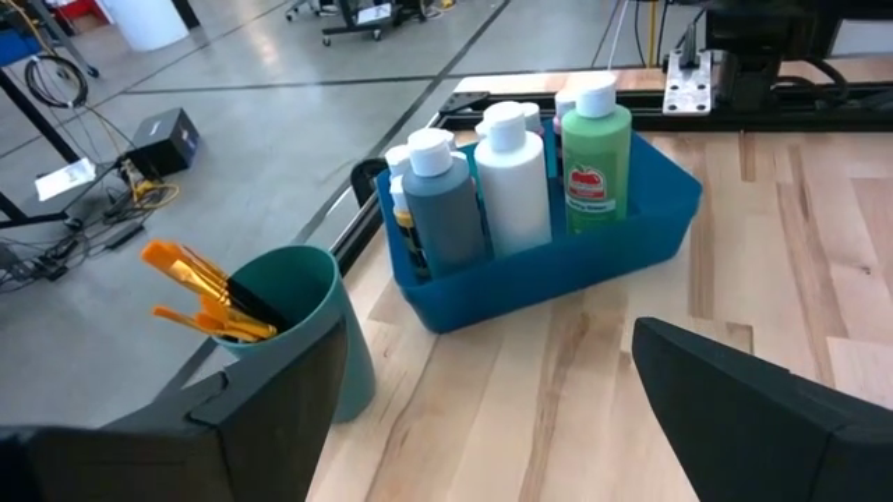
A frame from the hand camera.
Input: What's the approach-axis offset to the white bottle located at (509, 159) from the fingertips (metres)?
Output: 0.213 metres
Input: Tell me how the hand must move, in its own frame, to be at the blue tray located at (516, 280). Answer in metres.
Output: Right 0.041 metres / down 0.086 metres / forward 0.233 metres
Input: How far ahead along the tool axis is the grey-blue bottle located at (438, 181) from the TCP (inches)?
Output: 8.0 inches
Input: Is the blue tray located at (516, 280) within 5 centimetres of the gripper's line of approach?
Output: Nope
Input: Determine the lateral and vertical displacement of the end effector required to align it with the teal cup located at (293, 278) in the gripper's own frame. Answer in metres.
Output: Left 0.123 metres / down 0.071 metres
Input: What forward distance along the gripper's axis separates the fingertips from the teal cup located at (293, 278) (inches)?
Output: 8.0 inches
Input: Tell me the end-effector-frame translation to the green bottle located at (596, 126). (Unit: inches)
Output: Right 3.6 inches / up 1.3 inches / forward 9.0 inches
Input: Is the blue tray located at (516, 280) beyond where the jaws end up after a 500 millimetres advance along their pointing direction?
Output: Nope
